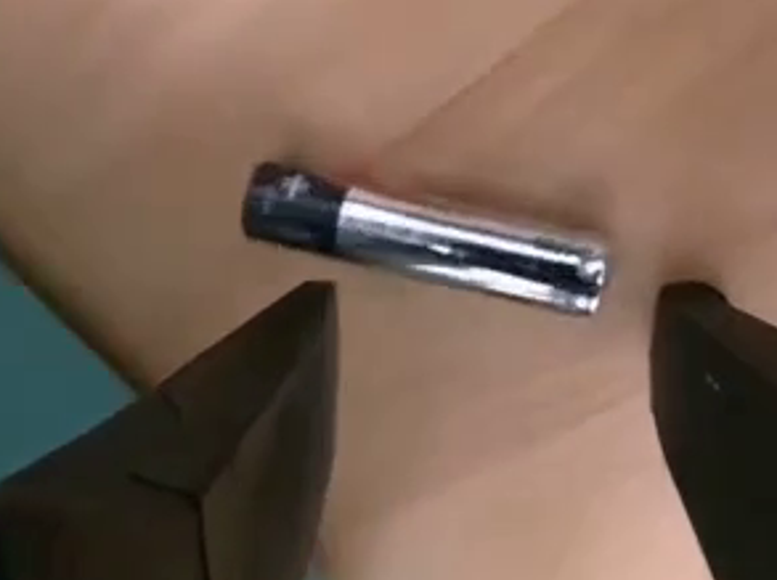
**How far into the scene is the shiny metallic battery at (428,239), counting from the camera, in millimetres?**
101 millimetres

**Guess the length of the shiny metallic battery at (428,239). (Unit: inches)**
1.7 inches

